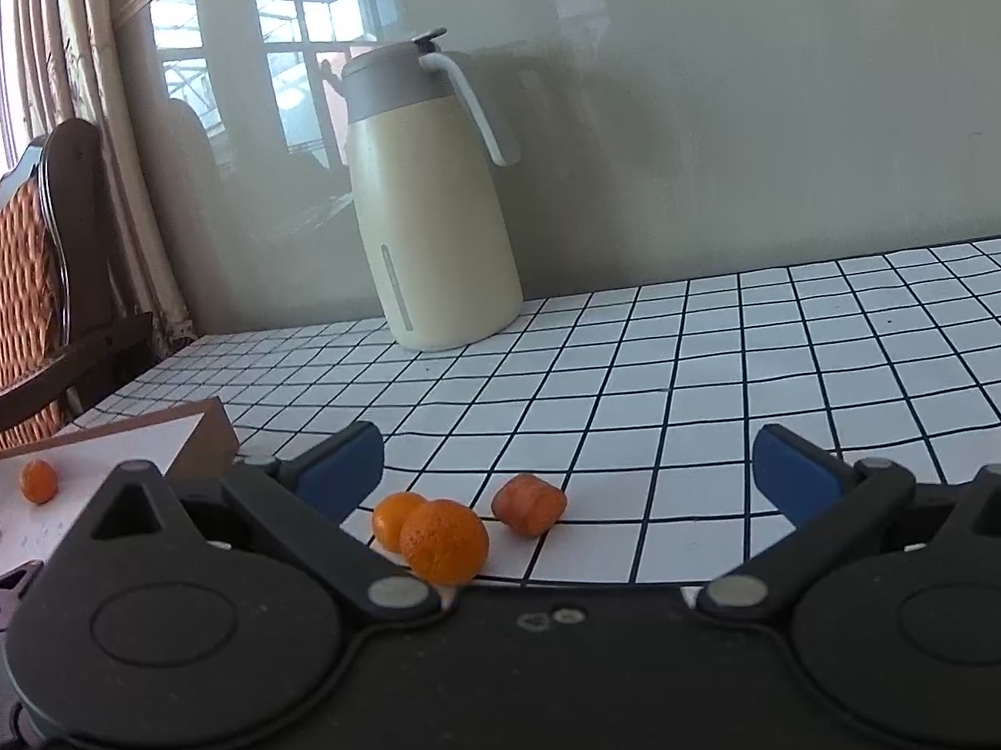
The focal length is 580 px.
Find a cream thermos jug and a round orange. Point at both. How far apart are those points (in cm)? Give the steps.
Cream thermos jug: at (431, 223), depth ~ 47.4 cm
Round orange: at (444, 539), depth ~ 22.2 cm
Gap across the image ~ 17.5 cm
Depth gap = 47.4 - 22.2 = 25.2 cm
Total distance = sqrt(gap across the image**2 + depth gap**2) = sqrt(17.5**2 + 25.2**2) = 30.7 cm
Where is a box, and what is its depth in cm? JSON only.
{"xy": [191, 442], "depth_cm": 32.1}
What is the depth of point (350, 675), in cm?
4.3
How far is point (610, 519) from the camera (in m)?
0.258
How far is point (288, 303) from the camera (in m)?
0.722
